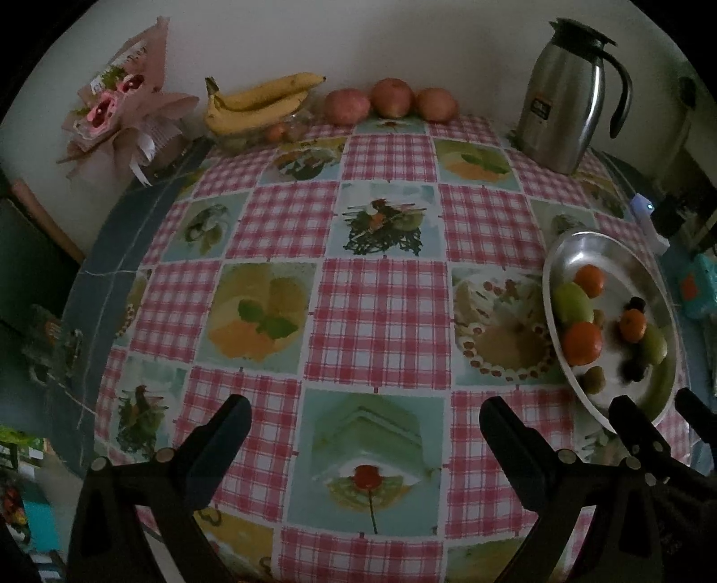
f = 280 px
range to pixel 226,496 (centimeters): 18.1
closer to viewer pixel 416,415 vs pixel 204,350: pixel 416,415
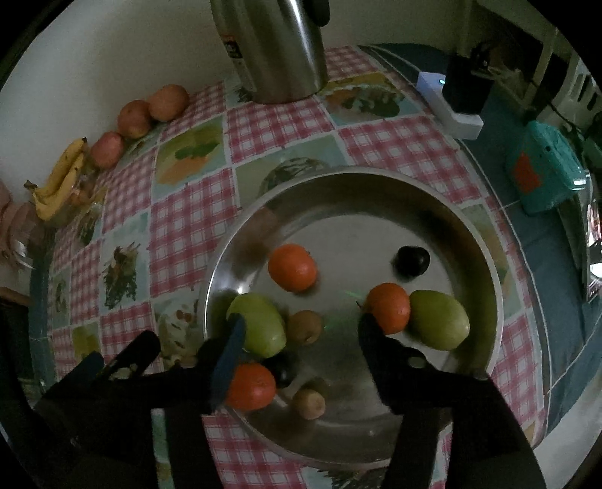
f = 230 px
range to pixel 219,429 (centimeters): 16.4
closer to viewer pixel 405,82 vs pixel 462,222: pixel 462,222
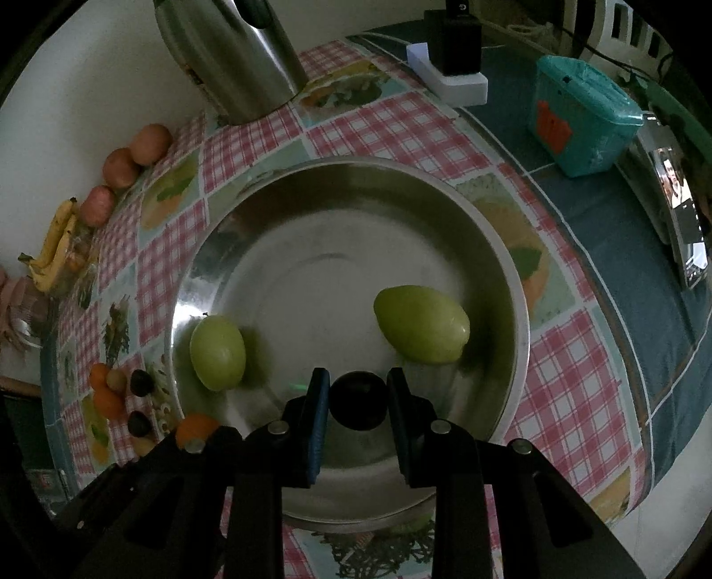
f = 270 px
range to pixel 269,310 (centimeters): 18.9
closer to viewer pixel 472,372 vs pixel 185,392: pixel 472,372
